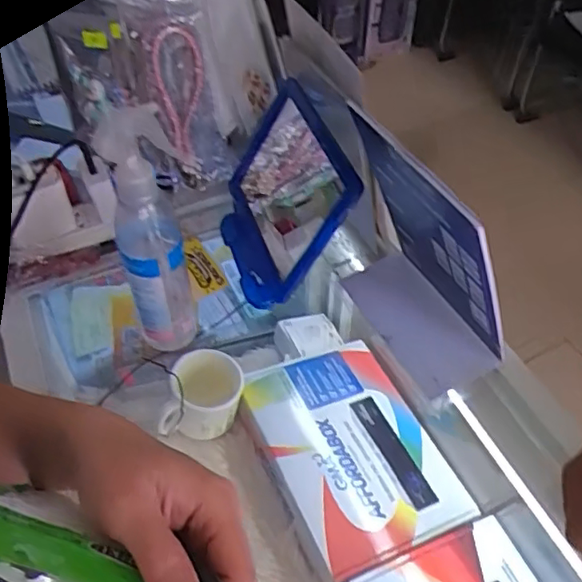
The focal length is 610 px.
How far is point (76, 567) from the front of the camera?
0.271 meters

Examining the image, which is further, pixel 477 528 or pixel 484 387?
pixel 477 528

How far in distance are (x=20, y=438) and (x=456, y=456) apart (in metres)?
0.487

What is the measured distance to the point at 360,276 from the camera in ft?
1.996

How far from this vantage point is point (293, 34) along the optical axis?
0.552 m

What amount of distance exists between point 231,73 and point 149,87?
0.281 feet

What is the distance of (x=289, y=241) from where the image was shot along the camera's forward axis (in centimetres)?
76.3

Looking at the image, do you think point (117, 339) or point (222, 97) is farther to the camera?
point (117, 339)

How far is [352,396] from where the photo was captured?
74.7cm

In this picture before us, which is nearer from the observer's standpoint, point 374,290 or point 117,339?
point 374,290

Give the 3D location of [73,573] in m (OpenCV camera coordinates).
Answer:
(-0.096, 0.125, 0.268)

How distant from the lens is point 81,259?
1.985 feet

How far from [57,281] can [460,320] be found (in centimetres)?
38.0

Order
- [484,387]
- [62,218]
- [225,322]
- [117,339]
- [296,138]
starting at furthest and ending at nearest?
[225,322] → [117,339] → [296,138] → [62,218] → [484,387]

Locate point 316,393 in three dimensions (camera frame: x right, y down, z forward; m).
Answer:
(0.032, 0.127, 0.751)

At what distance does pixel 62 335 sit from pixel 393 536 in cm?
48.1

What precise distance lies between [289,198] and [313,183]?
0.113 ft

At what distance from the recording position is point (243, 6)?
0.596 meters

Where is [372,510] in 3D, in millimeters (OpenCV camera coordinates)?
(87, 234, 648)

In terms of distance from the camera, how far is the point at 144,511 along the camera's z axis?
292mm

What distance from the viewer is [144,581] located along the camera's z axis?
272mm

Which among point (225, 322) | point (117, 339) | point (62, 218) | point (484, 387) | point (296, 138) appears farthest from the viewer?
point (225, 322)

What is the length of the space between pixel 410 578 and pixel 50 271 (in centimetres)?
46.0
